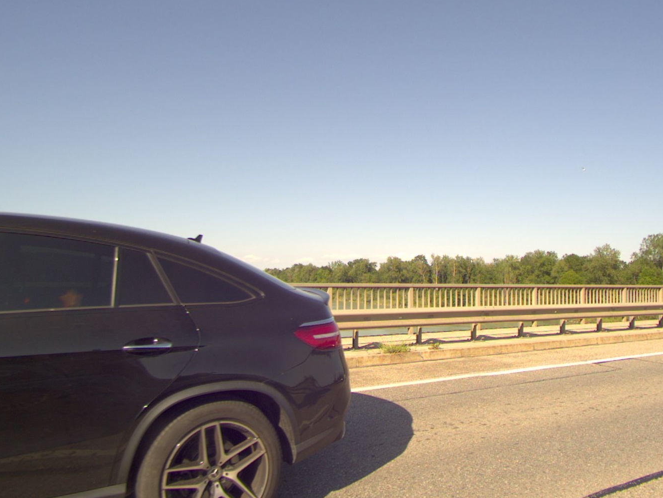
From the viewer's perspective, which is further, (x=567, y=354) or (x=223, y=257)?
(x=567, y=354)

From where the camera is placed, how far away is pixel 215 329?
101 inches

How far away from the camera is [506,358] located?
7871 mm

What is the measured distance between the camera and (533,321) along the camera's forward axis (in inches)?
470

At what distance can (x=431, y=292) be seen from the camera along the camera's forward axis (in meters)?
10.3

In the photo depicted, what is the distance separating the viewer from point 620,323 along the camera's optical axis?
11.9 m

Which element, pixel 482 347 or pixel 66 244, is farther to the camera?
pixel 482 347

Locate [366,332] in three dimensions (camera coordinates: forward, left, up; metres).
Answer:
(3.30, -0.24, -0.54)

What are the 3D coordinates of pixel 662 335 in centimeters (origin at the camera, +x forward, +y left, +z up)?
(1098, -749, -189)

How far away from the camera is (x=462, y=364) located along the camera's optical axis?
24.3ft

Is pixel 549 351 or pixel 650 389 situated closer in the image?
pixel 650 389

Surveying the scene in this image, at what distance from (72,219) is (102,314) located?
0.71m

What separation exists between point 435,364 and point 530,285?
5.55m

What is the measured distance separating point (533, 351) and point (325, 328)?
6.83m

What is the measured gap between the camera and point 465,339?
900 centimetres

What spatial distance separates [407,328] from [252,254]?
726 cm

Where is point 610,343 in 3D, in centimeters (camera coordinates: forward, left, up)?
(972, -559, -182)

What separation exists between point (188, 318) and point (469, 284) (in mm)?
9114

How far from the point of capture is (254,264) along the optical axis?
119 inches

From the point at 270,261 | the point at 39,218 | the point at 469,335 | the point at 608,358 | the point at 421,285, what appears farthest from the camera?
the point at 421,285

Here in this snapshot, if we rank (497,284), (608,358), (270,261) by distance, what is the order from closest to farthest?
(270,261) < (608,358) < (497,284)

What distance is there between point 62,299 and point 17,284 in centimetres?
35

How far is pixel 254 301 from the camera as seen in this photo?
2901 mm
